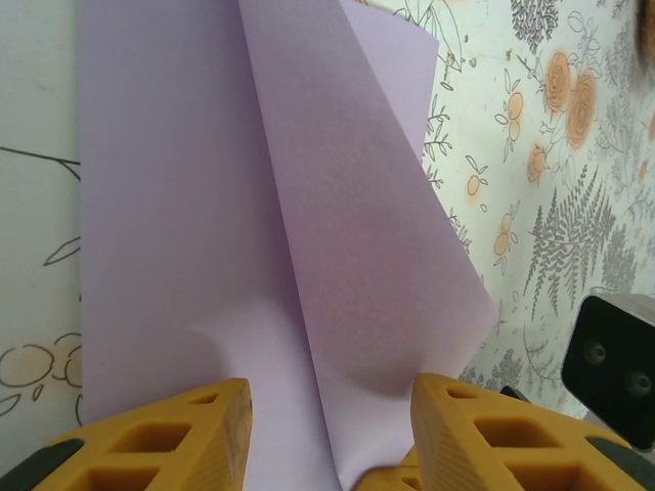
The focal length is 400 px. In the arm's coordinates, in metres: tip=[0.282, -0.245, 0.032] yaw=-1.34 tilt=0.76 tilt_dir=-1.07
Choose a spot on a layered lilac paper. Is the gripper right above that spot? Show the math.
Layered lilac paper: pixel (239, 242)
Spot straight below the gripper: (287, 367)
Gap right in the picture ≈ -0.010 m
Gap up in the picture ≈ 0.035 m
Picture right, in the arm's axes = (cos(yaw), sin(yaw)) = (cos(-1.34), sin(-1.34)) = (0.229, -0.973)
Picture up, in the arm's axes = (-sin(yaw), cos(yaw)) = (0.973, 0.229)
Move = gap right × picture right + gap up × picture up = -0.010 × (0.229, -0.973) + 0.035 × (0.973, 0.229) = (0.032, 0.018) m
New position = tip + move = (0.282, -0.245) + (0.032, 0.018) = (0.314, -0.227) m
Distance to move = √(0.032² + 0.018²) = 0.037 m
Lined up (within 0.02 m)? 0.037 ≥ 0.02, so no
